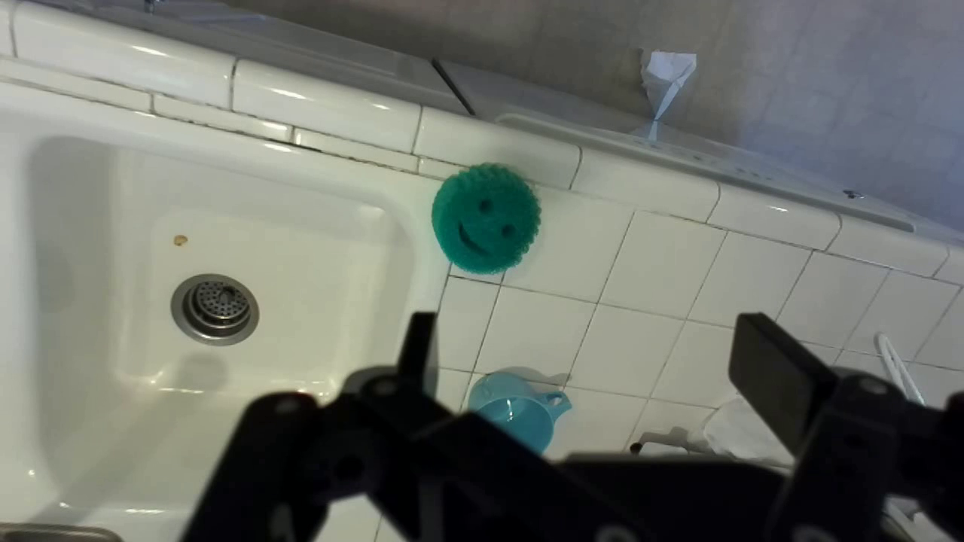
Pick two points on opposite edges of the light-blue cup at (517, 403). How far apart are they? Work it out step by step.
Physical size ≈ 9.5 cm
Edge pixels: (478, 380), (554, 425)
Size in the image = √((554 − 478)² + (425 − 380)²) = 88 px
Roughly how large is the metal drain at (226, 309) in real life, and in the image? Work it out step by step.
Physical size ≈ 11.1 cm
Edge pixels: (172, 309), (257, 309)
Size in the image = 257 − 172 = 85 px
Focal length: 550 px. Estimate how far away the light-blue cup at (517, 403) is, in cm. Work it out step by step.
Depth = focal length × physical size / size in the image = 550 × 9.5 / 88 = 59.4 cm
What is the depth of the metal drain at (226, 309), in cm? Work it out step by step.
Depth = focal length × physical size / size in the image = 550 × 11.1 / 85 = 71.8 cm
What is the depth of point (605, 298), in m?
0.606
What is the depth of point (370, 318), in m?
0.782
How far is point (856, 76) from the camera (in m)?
1.358
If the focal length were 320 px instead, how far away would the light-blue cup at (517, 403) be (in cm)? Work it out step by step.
Depth = focal length × physical size / size in the image = 320 × 9.5 / 88 = 34.5 cm
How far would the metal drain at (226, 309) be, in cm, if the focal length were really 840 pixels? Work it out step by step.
Depth = focal length × physical size / size in the image = 840 × 11.1 / 85 = 109.7 cm
